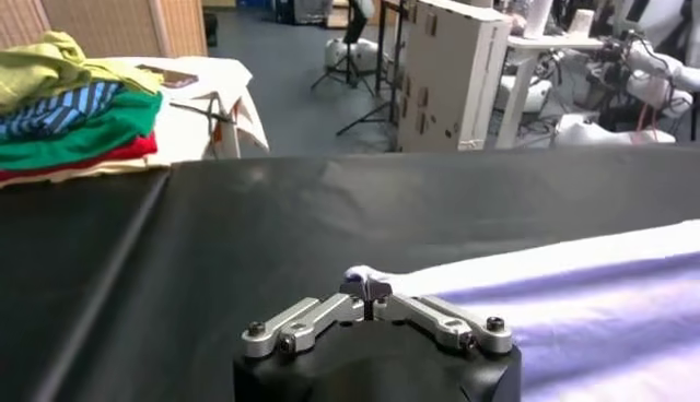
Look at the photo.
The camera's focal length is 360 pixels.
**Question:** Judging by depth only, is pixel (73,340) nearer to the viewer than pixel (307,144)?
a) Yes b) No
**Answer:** a)

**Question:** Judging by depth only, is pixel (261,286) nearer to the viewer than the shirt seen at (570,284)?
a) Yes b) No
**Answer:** b)

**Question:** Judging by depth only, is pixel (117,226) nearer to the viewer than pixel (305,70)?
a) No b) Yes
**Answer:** b)

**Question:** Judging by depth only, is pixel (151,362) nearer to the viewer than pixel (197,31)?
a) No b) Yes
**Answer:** b)

